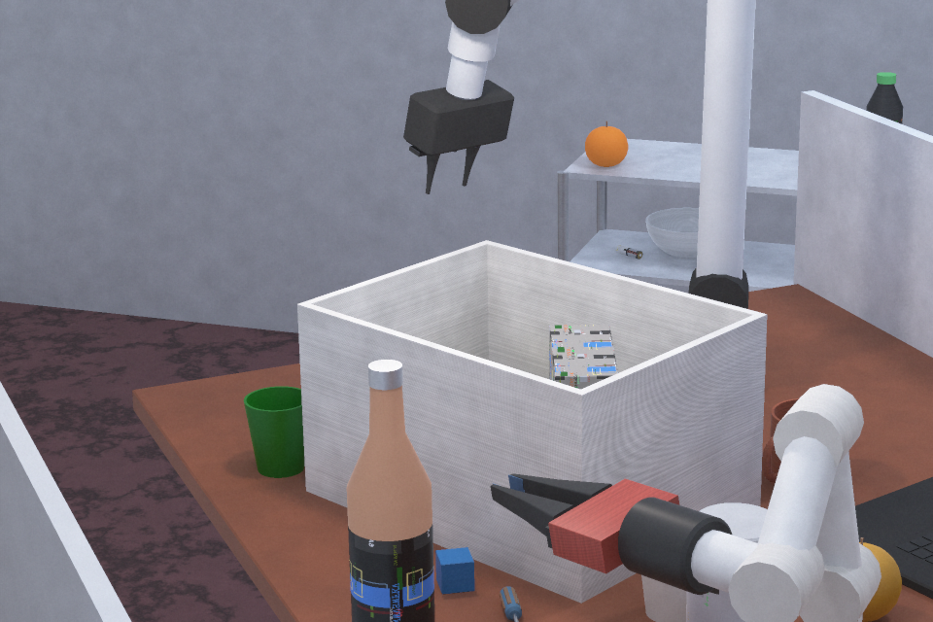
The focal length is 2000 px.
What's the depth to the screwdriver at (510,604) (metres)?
1.93
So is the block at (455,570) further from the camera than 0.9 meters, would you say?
yes
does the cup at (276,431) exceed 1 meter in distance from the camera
yes
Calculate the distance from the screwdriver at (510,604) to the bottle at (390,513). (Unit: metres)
0.23
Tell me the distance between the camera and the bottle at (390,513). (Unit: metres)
1.75
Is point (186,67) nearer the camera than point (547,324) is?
no
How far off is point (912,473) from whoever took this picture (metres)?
2.24
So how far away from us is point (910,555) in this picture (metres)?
2.03
